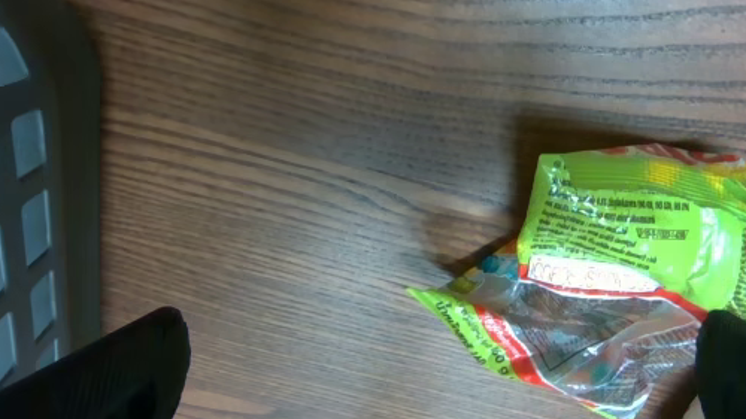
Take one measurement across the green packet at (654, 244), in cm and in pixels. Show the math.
True span ≈ 12.5 cm
Endpoints: (521, 380), (740, 158)
Span in the image = √((740 − 521)² + (380 − 158)²) = 312 px
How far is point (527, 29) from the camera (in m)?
0.19
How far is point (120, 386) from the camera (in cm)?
7.6
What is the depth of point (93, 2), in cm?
19.5
